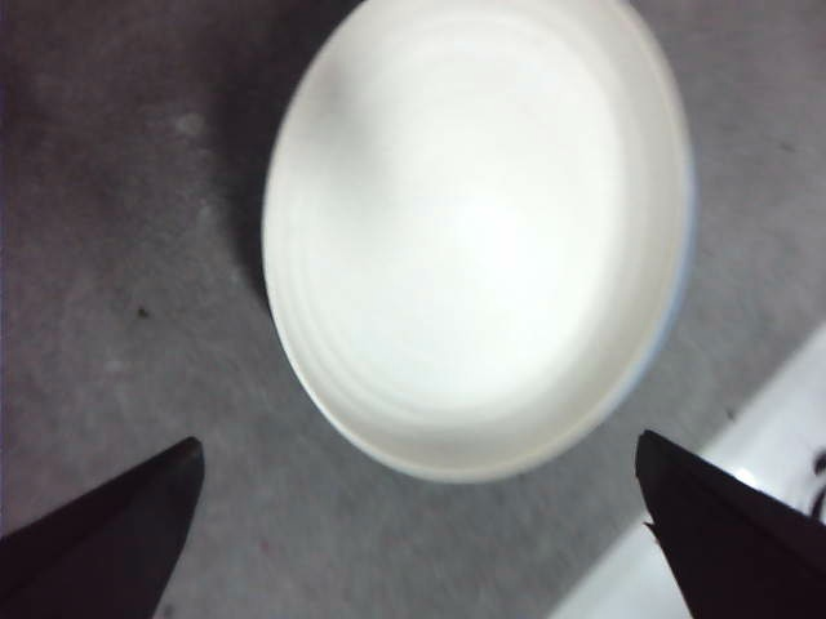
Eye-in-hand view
the white plate at (478,212) sideways distance from gripper: 0.02 m to the right.
the white plate at (478,212) along-axis offset from the jaw tips: 0.15 m.
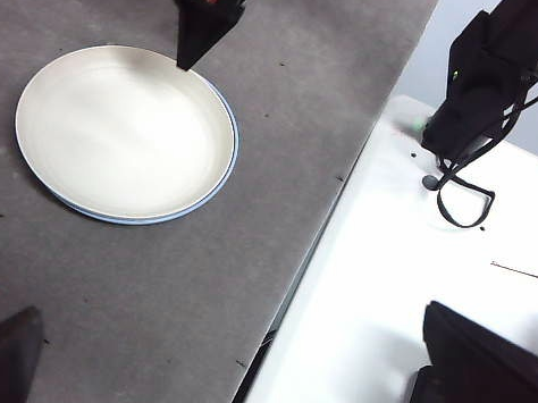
the white plate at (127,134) sideways distance from gripper: 0.11 m to the left.
the white plate along-axis offset from the jaw tips: 0.40 m.
